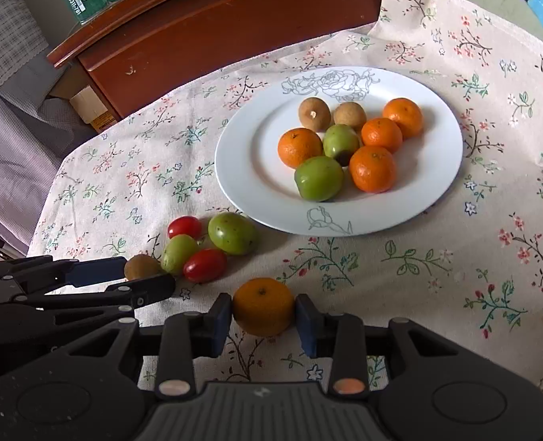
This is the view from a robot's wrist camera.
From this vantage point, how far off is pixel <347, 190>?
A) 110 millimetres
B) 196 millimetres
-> B) 196 millimetres
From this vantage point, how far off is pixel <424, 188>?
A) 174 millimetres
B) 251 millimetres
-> A) 174 millimetres
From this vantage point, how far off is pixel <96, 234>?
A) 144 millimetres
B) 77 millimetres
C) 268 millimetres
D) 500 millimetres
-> C) 268 millimetres
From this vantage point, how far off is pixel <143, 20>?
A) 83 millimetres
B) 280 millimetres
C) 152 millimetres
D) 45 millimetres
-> B) 280 millimetres
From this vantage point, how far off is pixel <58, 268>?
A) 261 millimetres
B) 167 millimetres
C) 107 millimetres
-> B) 167 millimetres
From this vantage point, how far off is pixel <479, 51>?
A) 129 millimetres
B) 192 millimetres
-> B) 192 millimetres
